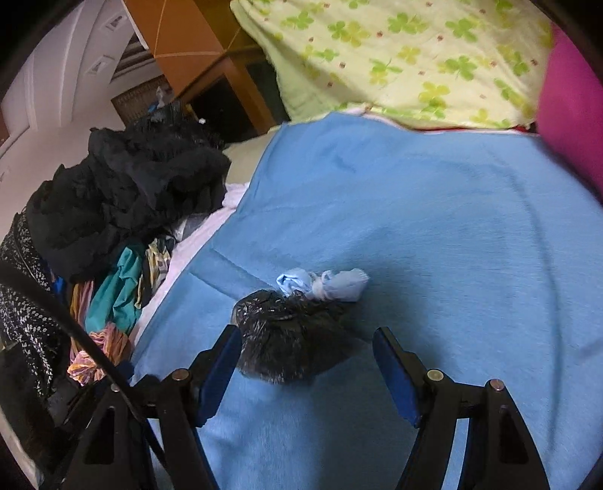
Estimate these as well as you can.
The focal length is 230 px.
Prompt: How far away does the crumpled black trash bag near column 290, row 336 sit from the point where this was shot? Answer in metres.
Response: 0.161 m

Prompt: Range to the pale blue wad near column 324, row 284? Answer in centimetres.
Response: 19.6 cm

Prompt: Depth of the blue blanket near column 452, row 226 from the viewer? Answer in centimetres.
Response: 20.9 cm

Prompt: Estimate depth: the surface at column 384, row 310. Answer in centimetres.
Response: 18.7 cm

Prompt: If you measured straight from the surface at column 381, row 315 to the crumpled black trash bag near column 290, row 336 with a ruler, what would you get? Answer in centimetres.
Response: 7.9 cm

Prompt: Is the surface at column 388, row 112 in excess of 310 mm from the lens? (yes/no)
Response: yes

